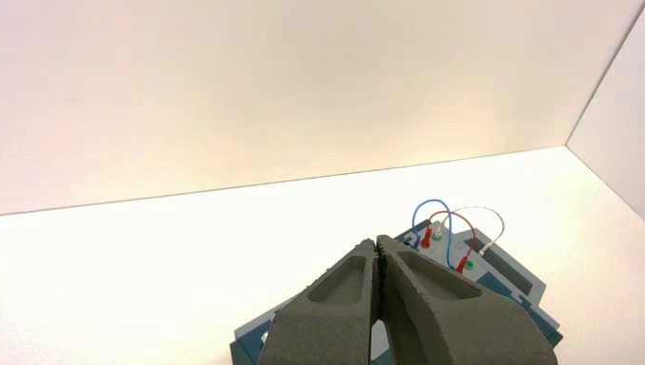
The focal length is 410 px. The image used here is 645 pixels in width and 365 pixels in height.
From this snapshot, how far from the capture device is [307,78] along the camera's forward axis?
0.58 meters

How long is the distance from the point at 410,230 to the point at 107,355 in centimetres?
39.7

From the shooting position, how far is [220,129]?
60.2cm

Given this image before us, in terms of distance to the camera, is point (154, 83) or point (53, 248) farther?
point (53, 248)

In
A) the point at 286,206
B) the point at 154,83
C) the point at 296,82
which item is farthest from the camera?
the point at 286,206

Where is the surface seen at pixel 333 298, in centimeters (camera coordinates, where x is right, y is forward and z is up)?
(0.3, 9.2, -2.6)

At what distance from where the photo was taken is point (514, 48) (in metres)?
0.65

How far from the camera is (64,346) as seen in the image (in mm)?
489

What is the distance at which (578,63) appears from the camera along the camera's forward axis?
0.72 m

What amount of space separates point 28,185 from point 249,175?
0.977ft

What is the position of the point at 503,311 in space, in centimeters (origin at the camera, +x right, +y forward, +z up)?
(3.6, 7.8, -2.6)

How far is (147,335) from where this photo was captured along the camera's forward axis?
50.6 centimetres

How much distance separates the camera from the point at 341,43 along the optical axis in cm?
56.2

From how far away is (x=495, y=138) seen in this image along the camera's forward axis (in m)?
0.79

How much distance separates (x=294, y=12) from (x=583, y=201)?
2.073 ft

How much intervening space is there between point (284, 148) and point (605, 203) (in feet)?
2.02

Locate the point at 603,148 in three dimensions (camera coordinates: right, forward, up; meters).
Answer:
(0.569, 0.787, 0.068)

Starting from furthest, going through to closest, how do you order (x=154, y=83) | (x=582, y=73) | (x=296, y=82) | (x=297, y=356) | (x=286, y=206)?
(x=582, y=73)
(x=286, y=206)
(x=296, y=82)
(x=154, y=83)
(x=297, y=356)

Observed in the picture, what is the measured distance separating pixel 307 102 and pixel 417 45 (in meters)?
0.18

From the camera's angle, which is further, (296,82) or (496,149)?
(496,149)

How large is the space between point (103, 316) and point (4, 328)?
0.10 m

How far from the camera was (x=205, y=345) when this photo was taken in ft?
1.65

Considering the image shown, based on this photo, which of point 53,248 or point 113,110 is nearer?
point 113,110
